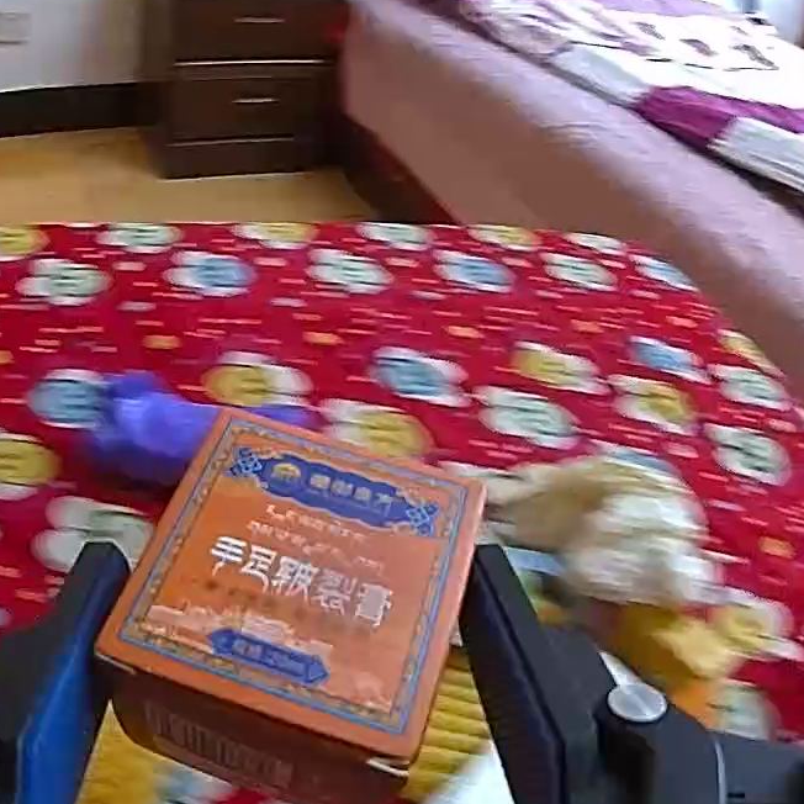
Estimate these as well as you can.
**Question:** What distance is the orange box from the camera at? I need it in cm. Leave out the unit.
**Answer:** 9.4

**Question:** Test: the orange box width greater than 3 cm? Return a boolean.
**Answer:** True

